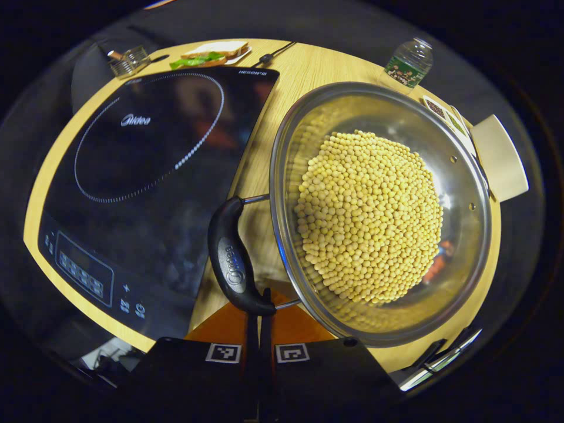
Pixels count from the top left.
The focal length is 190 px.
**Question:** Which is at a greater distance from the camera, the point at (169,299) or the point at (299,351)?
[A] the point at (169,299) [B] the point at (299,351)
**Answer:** [A]

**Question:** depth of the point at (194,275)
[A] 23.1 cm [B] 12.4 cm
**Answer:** [B]

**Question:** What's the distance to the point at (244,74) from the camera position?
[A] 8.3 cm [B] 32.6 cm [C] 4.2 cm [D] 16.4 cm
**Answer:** [D]

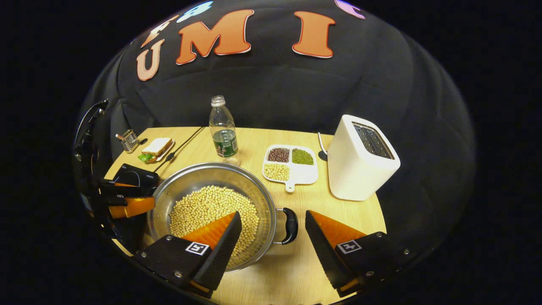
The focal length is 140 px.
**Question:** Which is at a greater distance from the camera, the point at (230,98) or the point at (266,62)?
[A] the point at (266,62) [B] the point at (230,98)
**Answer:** [B]

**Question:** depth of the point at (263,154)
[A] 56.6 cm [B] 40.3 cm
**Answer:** [B]

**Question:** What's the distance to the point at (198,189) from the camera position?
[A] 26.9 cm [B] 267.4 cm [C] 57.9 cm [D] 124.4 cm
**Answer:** [A]

